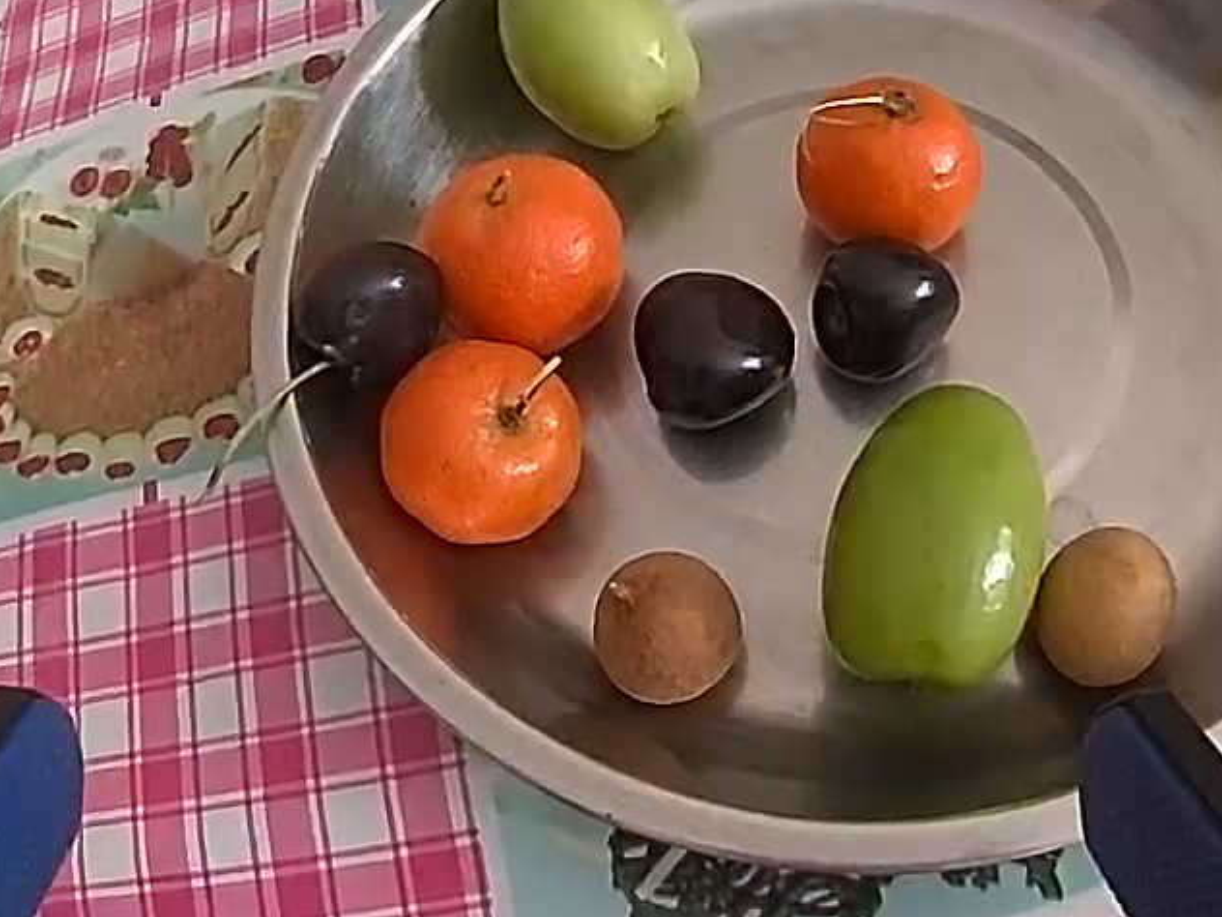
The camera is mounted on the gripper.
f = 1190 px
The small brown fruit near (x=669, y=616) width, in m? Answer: 0.024 metres
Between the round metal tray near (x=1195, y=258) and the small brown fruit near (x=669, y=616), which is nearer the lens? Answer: The small brown fruit
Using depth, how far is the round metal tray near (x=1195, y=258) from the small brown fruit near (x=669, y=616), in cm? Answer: 13.5 centimetres
